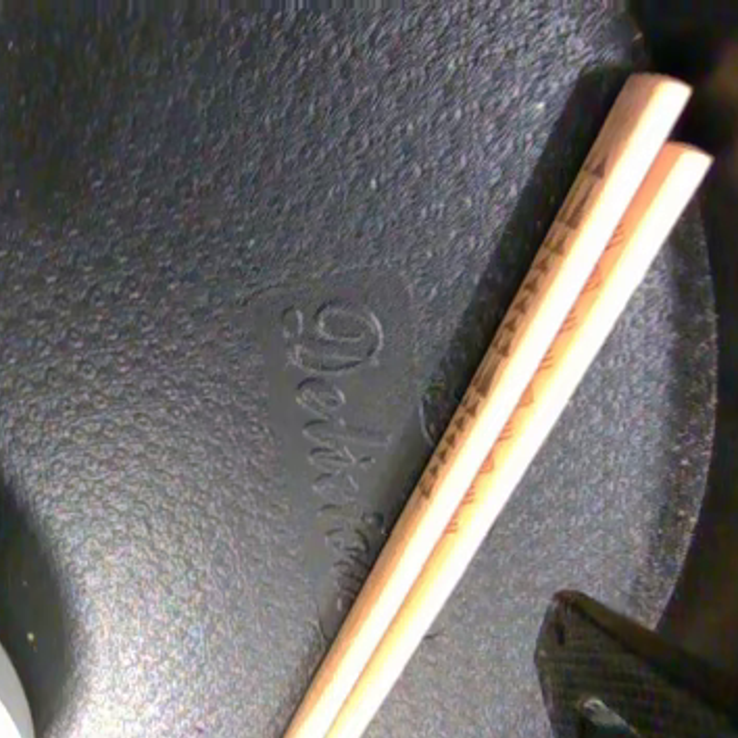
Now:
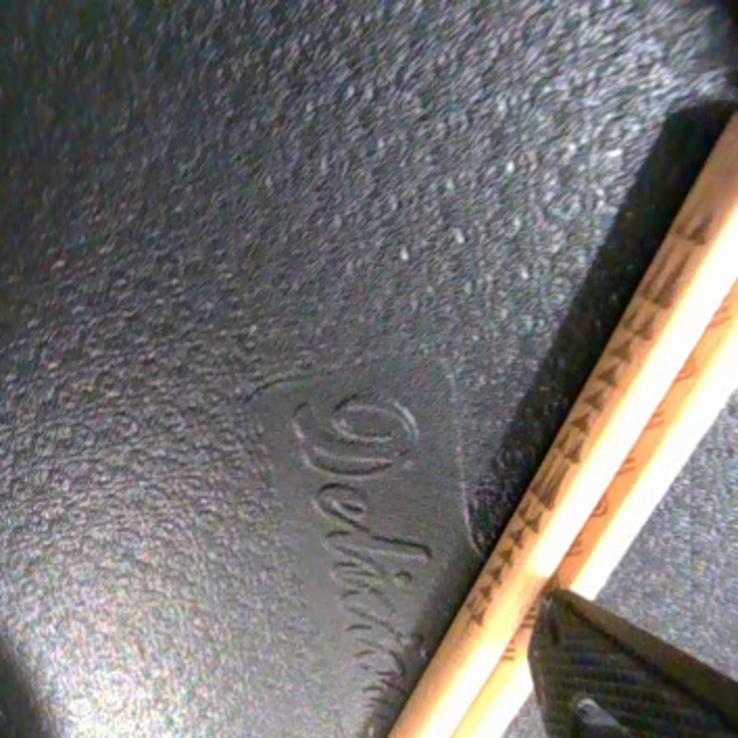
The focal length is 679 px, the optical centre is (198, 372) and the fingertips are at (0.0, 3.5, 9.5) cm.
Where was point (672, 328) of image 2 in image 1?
[578, 246]
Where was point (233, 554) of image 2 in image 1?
[229, 438]
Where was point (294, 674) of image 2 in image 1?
[276, 549]
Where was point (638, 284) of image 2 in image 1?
[557, 212]
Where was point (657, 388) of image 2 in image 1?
[568, 297]
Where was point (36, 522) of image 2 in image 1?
[66, 406]
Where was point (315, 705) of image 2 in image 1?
[293, 578]
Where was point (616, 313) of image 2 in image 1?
[540, 236]
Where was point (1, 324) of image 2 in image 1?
[47, 233]
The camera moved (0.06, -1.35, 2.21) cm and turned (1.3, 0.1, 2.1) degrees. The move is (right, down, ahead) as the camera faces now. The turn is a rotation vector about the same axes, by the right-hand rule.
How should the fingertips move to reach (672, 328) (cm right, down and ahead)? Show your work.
In image 1: (578, 246)
Lens distortion: small
Corrected for the turn = (578, 246) rotated by (-1.3, -0.1, -2.1) degrees = (570, 248)
Disparity in x = 570 − 672 = -102 px
Pixels from centre = 570 − 198 = 372 px
Depth = (focal length × move right − pixels from centre × move ahead) / disparity = (679 × 0.06 − 372 × 2.21) / (-102) = (40.74 − 822.12) / (-102) = -781.38 / (-102) = 7.7 cm
Right of the camera = (x − centre x) × depth / focal length = (672 − 198) × 7.7 / 679 = 5.4 cm
Down from the camera = (y − centre y) × depth / focal length = (328 − 372) × 7.7 / 679 = -0.5 cm
From the fingertips = (right, down, depth) − fingertips = (5.4, -0.5, 7.7) − (0.0, 3.5, 9.5) = (5.4, -4.0, -1.8) cm
Is that point where the fingertips would close? no
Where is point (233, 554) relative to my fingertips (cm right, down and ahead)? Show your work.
In image 1: (229, 438)
Lens distortion: small
Corrected for the turn = (229, 438) rotated by (-1.3, -0.1, -2.1) degrees = (231, 452)
Disparity in y = 452 − 554 = -102 px
Pixels from centre = 452 − 372 = 80 px
Depth = (focal length × move down − pixels from centre × move ahead) / disparity = (679 × (-1.35) − 80 × 2.21) / (-102) = (-916.65 − 176.8) / (-102) = -1093.45 / (-102) = 10.7 cm
Right of the camera = (x − centre x) × depth / focal length = (233 − 198) × 10.7 / 679 = 0.6 cm
Down from the camera = (y − centre y) × depth / focal length = (554 − 372) × 10.7 / 679 = 2.9 cm
From the fingertips = (right, down, depth) − fingertips = (0.6, 2.9, 10.7) − (0.0, 3.5, 9.5) = (0.6, -0.6, 1.2) cm
Is that point where the fingertips would close? maybe
